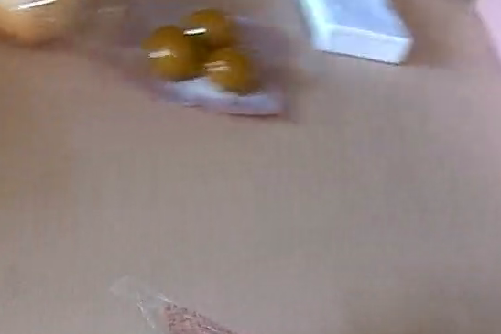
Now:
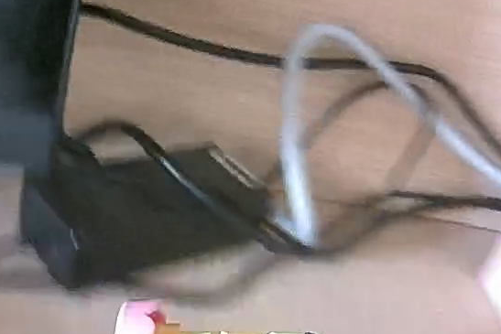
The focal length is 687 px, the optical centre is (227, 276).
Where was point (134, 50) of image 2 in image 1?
out of view
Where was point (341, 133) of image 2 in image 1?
out of view
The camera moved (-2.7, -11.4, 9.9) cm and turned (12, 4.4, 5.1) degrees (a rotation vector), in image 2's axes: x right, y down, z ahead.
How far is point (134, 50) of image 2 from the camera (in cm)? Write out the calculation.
In image 1: out of view, so can't triangulate
Depth by eye ≈ 32.8 cm
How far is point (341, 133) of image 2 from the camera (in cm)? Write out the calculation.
In image 1: out of view, so can't triangulate
Depth by eye ≈ 37.5 cm
